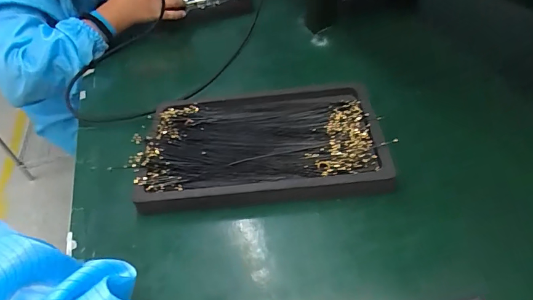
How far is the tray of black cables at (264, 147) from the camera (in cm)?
40.8
